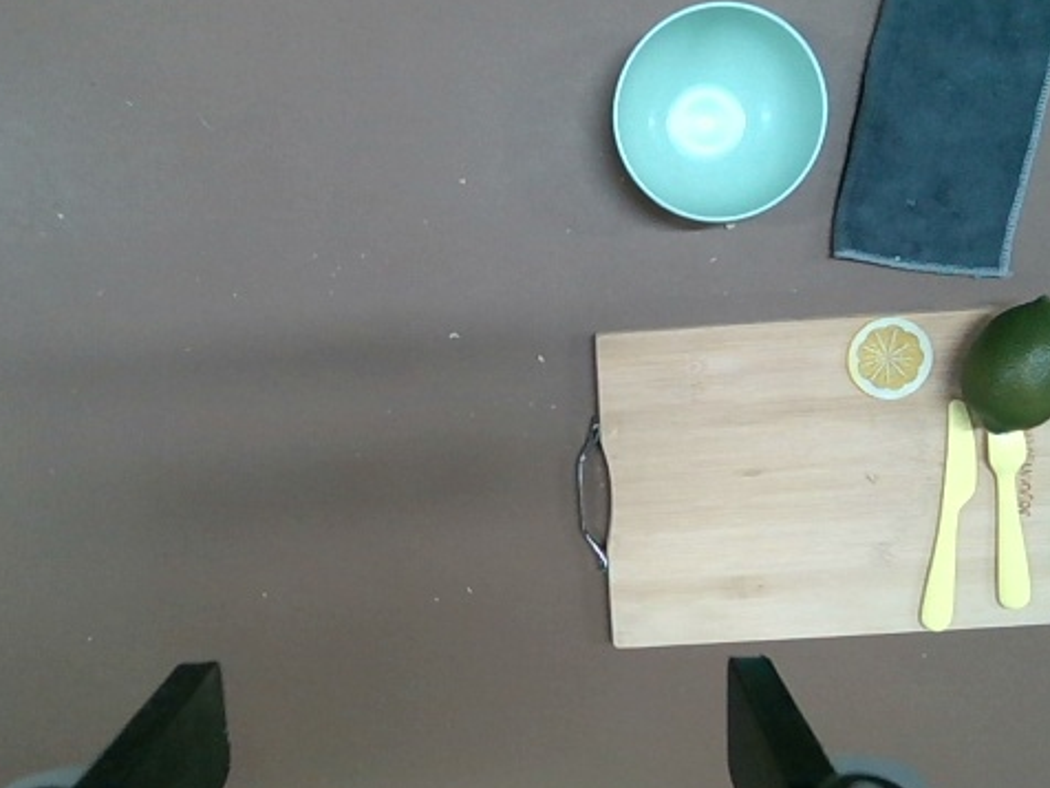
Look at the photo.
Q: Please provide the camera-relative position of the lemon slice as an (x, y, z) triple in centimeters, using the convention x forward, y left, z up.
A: (59.5, -24.9, 0.6)
